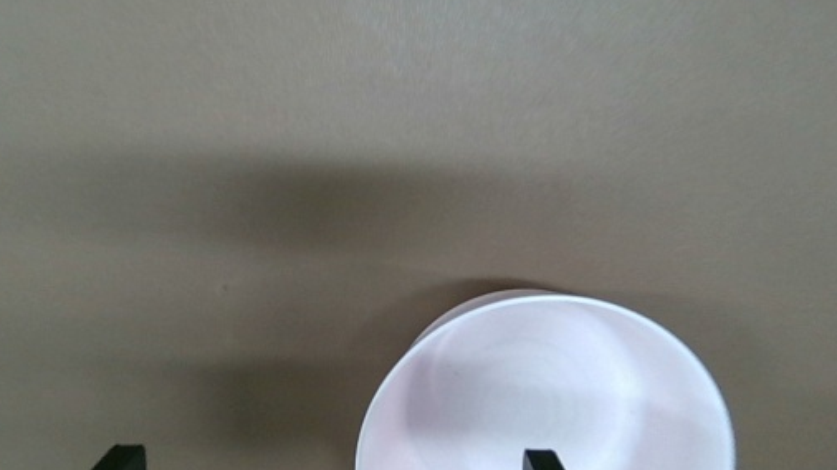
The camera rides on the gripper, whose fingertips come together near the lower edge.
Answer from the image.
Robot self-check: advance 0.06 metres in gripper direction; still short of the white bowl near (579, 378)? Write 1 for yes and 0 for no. 1
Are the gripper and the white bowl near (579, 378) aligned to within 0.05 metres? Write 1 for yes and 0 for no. 0
